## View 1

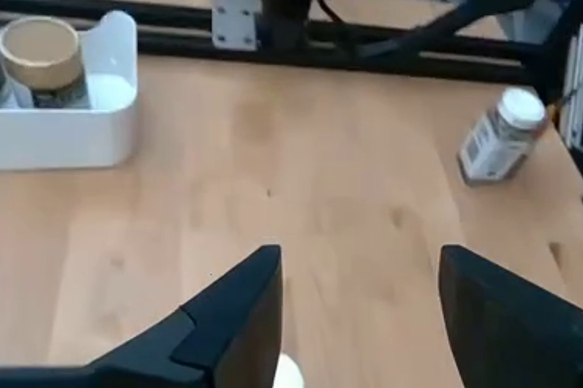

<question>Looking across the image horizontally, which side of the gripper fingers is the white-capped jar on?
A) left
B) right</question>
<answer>B</answer>
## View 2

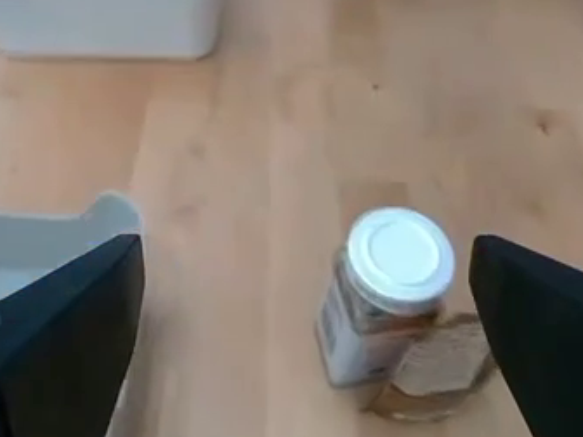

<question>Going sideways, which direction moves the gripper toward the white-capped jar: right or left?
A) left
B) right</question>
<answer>B</answer>
